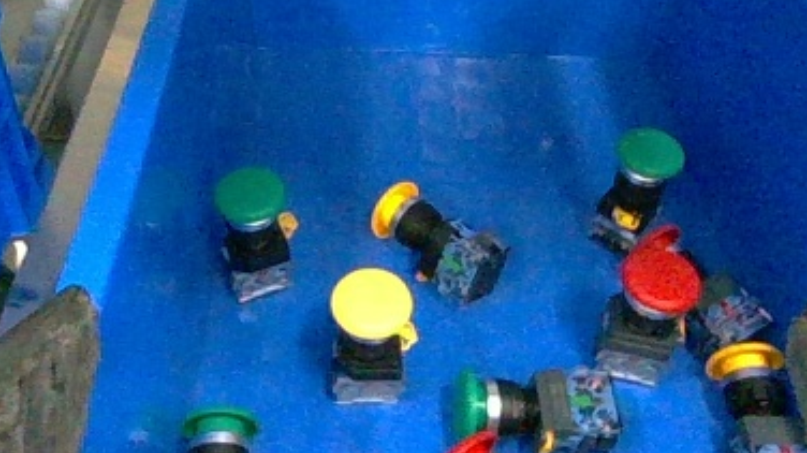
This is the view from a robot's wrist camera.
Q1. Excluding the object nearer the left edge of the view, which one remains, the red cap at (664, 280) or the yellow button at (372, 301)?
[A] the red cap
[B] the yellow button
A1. A

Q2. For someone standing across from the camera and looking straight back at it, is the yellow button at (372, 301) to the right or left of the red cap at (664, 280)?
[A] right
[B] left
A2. A

